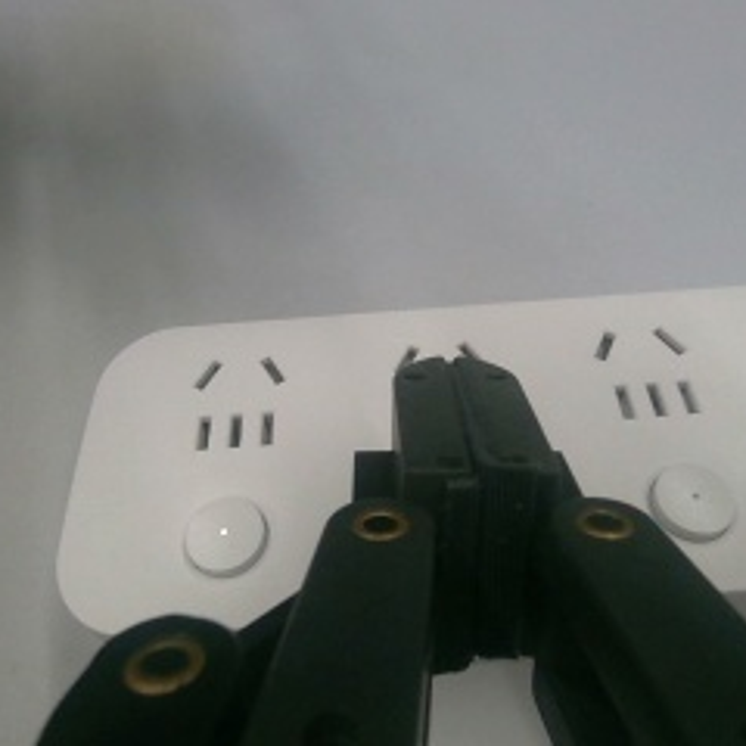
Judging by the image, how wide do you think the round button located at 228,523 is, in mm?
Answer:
15 millimeters
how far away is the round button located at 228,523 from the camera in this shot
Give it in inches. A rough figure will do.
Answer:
Its depth is about 5 inches.
